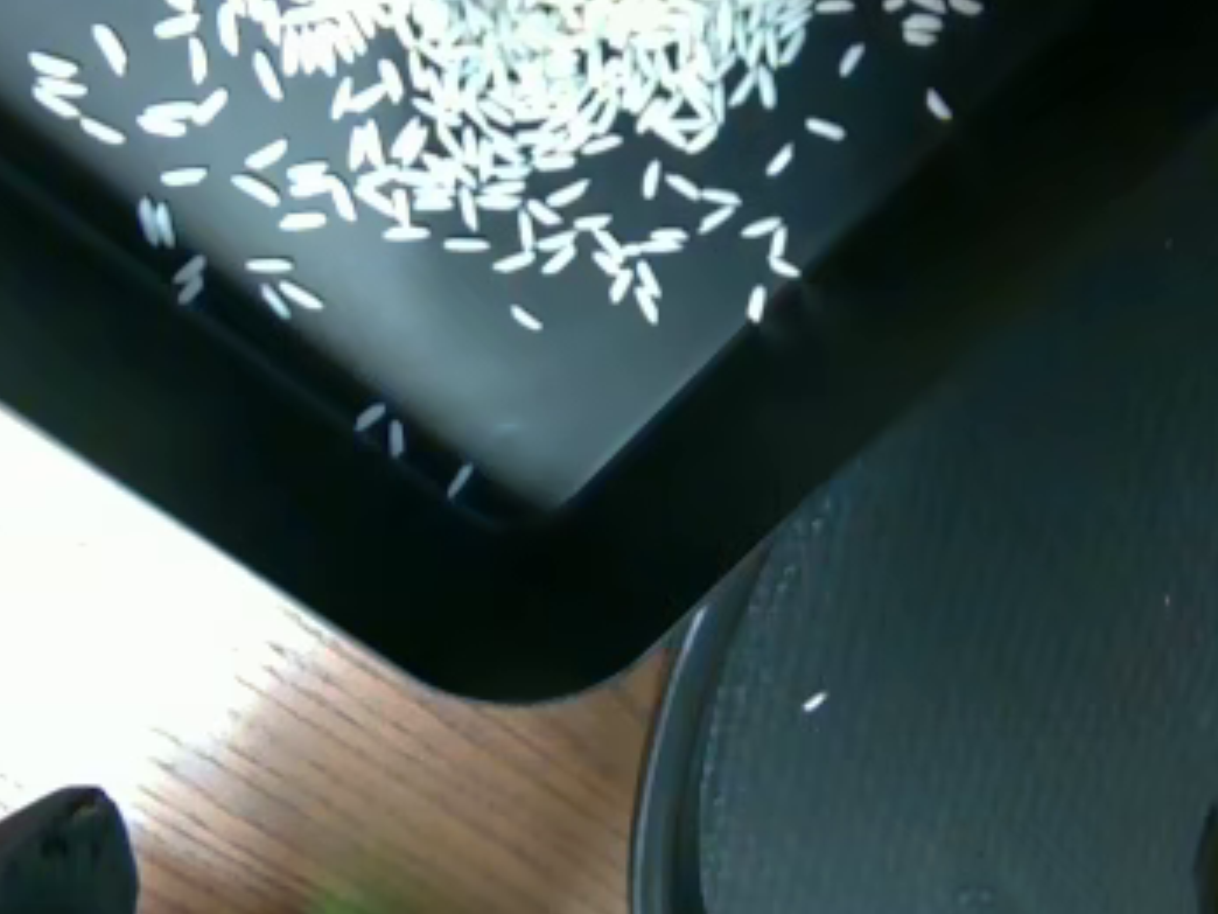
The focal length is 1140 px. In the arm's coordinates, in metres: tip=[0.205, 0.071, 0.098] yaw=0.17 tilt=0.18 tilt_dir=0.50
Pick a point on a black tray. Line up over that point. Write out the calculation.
Black tray: at (649, 435)
Spot straight below the gripper: (562, 393)
Error right in the image ≈ 0.015 m
Error up in the image ≈ -0.009 m
Image right, in the arm's axes = (cos(yaw), sin(yaw)) = (cos(0.17), sin(0.17)) = (0.986, 0.169)
Image up, in the arm's axes = (-sin(yaw), cos(yaw)) = (-0.169, 0.986)
Move = error right * image right + error up * image up = 0.015 * (0.986, 0.169) + (-0.009) * (-0.169, 0.986) = (0.016, -0.006) m
Target = tip + move = (0.205, 0.071) + (0.016, -0.006) = (0.221, 0.065) m
Length of the move = sqrt(0.016^2 + (-0.006)^2) = 0.017 m
Lined up to begin with (within 0.02 m)? 0.017 < 0.02, so yes
